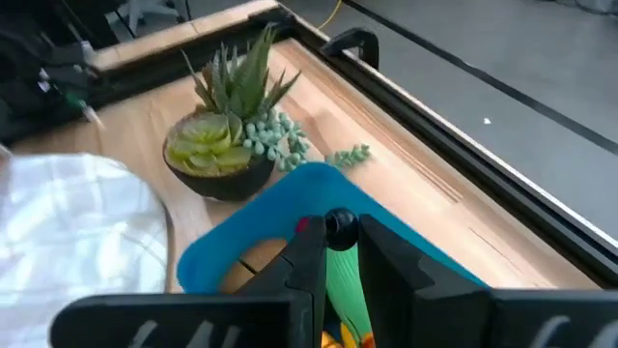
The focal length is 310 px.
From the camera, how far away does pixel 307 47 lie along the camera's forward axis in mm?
478

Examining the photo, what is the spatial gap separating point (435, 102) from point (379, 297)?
70.39 inches

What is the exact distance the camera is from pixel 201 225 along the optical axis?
0.957ft

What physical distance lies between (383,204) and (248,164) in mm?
126

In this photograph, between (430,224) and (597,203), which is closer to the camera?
(430,224)

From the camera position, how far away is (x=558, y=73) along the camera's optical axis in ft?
5.81

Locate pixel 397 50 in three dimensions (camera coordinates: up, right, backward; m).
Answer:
(0.819, 0.543, -2.076)

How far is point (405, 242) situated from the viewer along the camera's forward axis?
0.08 metres

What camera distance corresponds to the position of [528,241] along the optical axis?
9.92 inches

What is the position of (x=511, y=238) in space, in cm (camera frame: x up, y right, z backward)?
(-5.2, 16.0, -25.5)

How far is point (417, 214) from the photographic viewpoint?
278 mm

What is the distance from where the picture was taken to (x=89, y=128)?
1.329 ft

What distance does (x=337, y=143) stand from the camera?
34.2cm

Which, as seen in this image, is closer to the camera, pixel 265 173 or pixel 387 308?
pixel 387 308

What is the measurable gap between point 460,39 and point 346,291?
2.35 m

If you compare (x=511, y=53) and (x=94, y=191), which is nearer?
(x=94, y=191)

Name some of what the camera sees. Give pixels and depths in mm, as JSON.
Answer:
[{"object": "small dark round berry", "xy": [339, 224], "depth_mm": 107}]

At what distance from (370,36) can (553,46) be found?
2.17 meters
